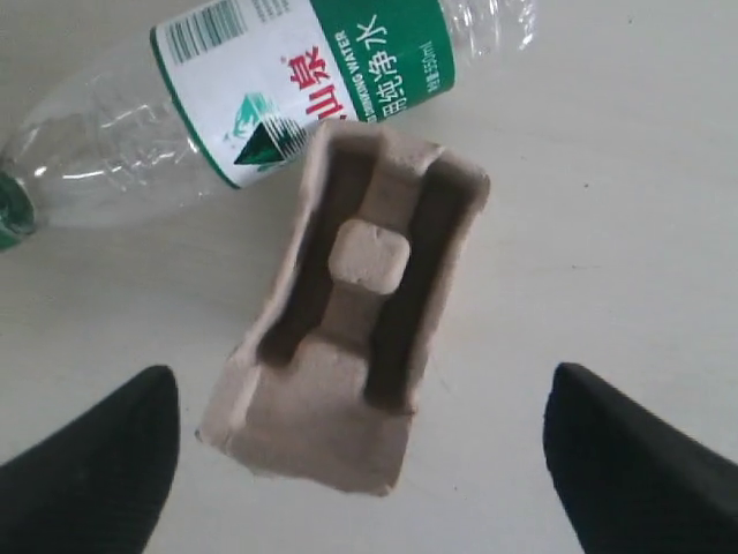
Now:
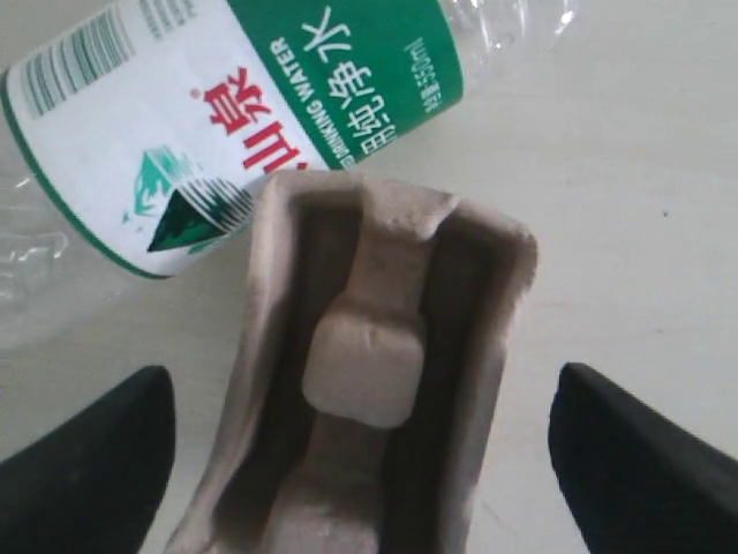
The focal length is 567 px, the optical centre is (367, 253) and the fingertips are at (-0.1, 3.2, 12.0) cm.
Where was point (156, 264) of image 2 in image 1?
[236, 175]
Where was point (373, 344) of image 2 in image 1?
[378, 238]
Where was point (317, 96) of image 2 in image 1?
[360, 71]
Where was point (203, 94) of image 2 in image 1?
[288, 61]
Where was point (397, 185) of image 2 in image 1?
[405, 135]
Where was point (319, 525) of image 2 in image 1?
[330, 354]
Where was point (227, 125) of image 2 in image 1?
[300, 83]
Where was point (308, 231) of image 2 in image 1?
[335, 171]
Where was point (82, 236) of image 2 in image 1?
[197, 145]
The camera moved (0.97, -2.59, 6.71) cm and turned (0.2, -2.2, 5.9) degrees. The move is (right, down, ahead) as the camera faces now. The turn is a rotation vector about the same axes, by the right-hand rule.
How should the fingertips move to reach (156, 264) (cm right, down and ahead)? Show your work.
Same point in image 1: (236, 175)
Lens distortion: small
Without the rotation = (236, 175) rotated by (-0.2, 2.2, -5.9) degrees = (252, 190)
Shift in x = 252 - 156 = 96 px
Pixels from centre = 252 - 367 = -115 px
Depth = (focal length * move right - pixels from centre * move ahead) / shift = (567 * 0.97 - (-115) * 6.71) / 96 = (549.99 - (-771.65)) / 96 = 1321.64 / 96 = 13.8 cm
Right of the camera = (x - centre x) * depth / focal length = (156 - 367) * 13.8 / 567 = -5.1 cm
Down from the camera = (y - centre y) * depth / focal length = (264 - 253) * 13.8 / 567 = 0.3 cm
Offset = (right, down, depth) - fingertips = (-5.1, 0.3, 13.8) - (-0.1, 3.2, 12.0) = (-5.0, -2.9, 1.8) cm
If I closed now, would that point be between the fingertips? no
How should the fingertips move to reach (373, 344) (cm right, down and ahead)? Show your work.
Same point in image 1: (378, 238)
Lens distortion: small
Without the rotation = (378, 238) rotated by (-0.2, 2.2, -5.9) degrees = (398, 238)
Shift in y = 238 - 344 = -106 px
Pixels from centre = 238 - 253 = -15 px
Depth = (focal length * move down - pixels from centre * move ahead) / shift = (567 * (-2.59) - (-15) * 6.71) / (-106) = (-1468.53 - (-100.65)) / (-106) = -1367.88 / (-106) = 12.9 cm
Right of the camera = (x - centre x) * depth / focal length = (373 - 367) * 12.9 / 567 = 0.1 cm
Down from the camera = (y - centre y) * depth / focal length = (344 - 253) * 12.9 / 567 = 2.1 cm
Offset = (right, down, depth) - fingertips = (0.1, 2.1, 12.9) - (-0.1, 3.2, 12.0) = (0.2, -1.1, 0.9) cm
If I closed now, would that point be between the fingertips? maybe
